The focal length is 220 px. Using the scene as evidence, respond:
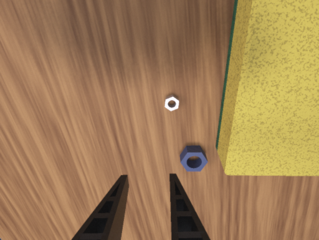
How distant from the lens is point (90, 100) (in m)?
0.167

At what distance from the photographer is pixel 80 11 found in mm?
139

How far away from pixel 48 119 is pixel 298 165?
0.612 ft

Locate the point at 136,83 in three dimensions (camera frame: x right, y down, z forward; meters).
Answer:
(-0.016, -0.026, 0.160)

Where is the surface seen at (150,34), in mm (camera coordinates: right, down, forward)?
(-6, -56, 145)

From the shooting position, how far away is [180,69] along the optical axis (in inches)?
6.09

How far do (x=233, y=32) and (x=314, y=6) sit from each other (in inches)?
1.70

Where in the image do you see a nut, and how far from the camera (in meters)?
(195, 163), 0.187 meters

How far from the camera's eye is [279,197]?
0.209 meters

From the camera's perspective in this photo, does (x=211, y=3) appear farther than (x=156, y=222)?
No

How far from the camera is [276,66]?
0.118 m

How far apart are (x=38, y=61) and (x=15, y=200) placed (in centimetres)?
14.8

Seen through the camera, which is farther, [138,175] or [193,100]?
[138,175]

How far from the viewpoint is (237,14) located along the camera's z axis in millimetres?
129

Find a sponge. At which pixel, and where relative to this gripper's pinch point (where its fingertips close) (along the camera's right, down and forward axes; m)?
(271, 90), offset (0.068, -0.044, 0.022)

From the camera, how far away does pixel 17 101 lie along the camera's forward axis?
0.169 metres

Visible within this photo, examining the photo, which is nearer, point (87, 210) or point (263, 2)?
point (263, 2)

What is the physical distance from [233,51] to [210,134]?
0.069 meters

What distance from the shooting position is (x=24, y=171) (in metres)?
0.201
